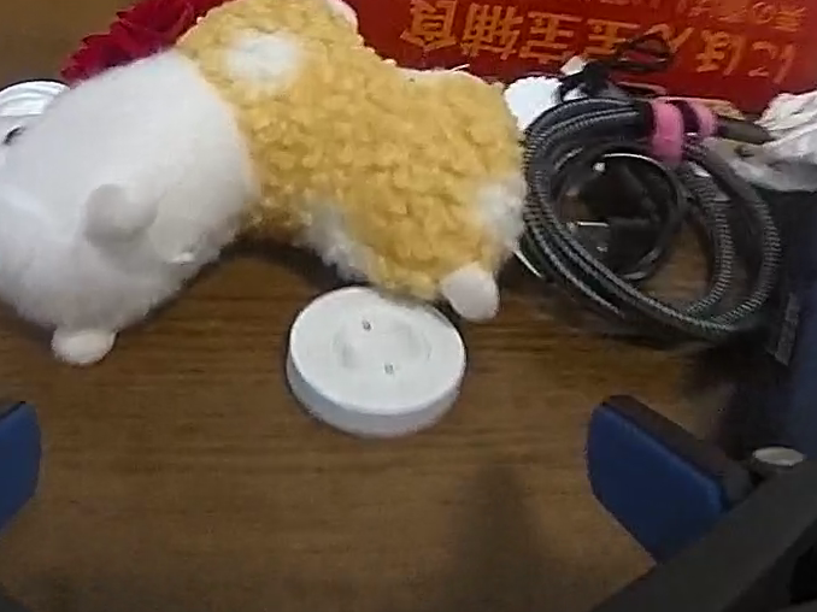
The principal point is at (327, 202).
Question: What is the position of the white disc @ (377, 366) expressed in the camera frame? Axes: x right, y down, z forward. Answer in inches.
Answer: [0.5, 1.6, 7.9]

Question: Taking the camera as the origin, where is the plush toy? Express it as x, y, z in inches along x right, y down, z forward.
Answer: [-0.4, -0.6, 8.4]

